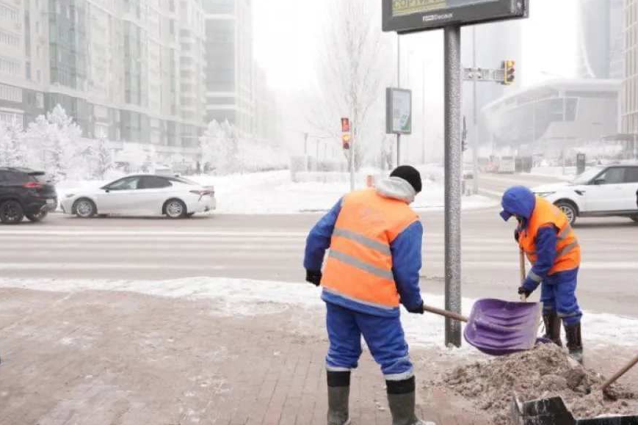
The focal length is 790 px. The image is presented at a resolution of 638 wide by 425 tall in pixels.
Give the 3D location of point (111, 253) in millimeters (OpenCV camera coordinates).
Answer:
(-3819, 758, 15180)

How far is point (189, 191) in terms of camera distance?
945 inches

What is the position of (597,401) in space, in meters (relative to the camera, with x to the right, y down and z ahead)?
(1.69, 1.15, 4.64)

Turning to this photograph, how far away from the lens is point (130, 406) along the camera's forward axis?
5.46 metres

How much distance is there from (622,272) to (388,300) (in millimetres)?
8771

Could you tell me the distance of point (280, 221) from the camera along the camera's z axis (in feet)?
76.6

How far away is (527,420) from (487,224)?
18130mm

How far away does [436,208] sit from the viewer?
96.6 feet

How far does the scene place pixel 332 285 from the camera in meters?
4.47

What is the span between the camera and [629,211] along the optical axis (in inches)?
793

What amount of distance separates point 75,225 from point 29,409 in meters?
16.7

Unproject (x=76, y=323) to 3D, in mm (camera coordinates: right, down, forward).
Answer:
(-2373, 1094, 8138)

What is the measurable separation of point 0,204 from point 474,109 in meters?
21.7

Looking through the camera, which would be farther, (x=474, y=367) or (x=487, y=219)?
(x=487, y=219)

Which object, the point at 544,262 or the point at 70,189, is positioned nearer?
the point at 544,262

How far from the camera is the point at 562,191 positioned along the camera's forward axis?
67.0 feet

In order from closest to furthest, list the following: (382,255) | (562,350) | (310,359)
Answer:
(382,255) < (562,350) < (310,359)

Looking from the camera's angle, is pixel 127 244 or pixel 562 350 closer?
pixel 562 350

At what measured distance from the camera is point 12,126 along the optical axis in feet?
147

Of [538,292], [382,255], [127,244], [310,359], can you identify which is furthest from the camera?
[127,244]

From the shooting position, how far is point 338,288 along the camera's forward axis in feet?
14.6

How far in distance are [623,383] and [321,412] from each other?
218cm

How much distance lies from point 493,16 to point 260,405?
342cm
